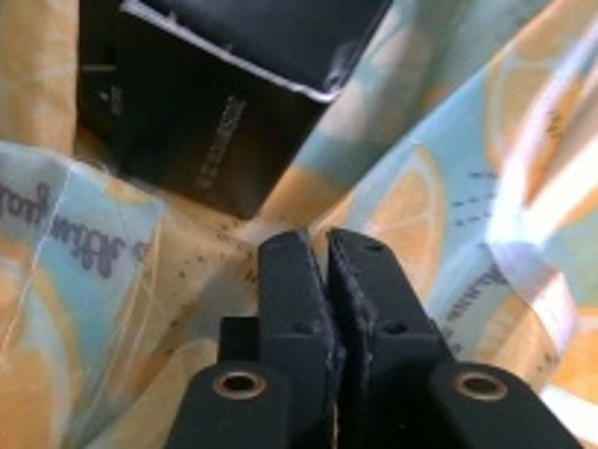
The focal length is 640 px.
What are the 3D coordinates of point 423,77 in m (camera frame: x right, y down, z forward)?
(0.031, -0.037, 0.164)

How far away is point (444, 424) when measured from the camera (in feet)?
0.214

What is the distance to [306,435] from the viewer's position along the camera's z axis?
78mm

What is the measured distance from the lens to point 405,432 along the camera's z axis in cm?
7.7

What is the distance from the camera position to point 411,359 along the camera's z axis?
0.254ft

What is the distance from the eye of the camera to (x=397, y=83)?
6.38 inches

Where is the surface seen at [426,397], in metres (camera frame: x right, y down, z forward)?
(0.014, 0.019, 0.071)

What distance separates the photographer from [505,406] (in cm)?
6.8

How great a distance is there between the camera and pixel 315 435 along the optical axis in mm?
78

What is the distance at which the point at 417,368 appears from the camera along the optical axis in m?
0.078

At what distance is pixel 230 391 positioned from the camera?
7.1cm

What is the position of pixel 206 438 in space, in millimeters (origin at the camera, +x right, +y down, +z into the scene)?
(-9, 21, 60)
